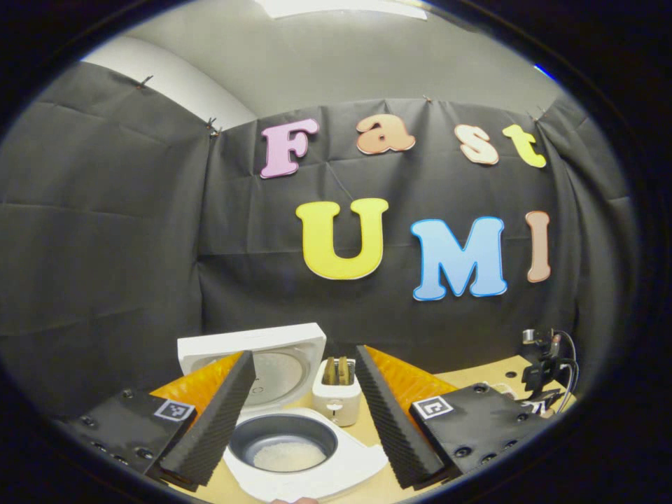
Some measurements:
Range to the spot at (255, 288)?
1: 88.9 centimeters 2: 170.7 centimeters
1: 88.9 centimeters
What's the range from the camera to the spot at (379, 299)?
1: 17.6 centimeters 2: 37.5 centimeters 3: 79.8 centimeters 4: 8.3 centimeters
3: 79.8 centimeters
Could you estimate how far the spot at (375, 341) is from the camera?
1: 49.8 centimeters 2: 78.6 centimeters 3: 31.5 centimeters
2: 78.6 centimeters
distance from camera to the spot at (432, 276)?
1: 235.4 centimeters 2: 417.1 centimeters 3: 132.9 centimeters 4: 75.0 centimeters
4: 75.0 centimeters
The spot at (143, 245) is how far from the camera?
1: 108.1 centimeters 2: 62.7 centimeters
2: 62.7 centimeters
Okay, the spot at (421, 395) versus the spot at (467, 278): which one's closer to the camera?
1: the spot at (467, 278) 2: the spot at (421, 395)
2: the spot at (421, 395)
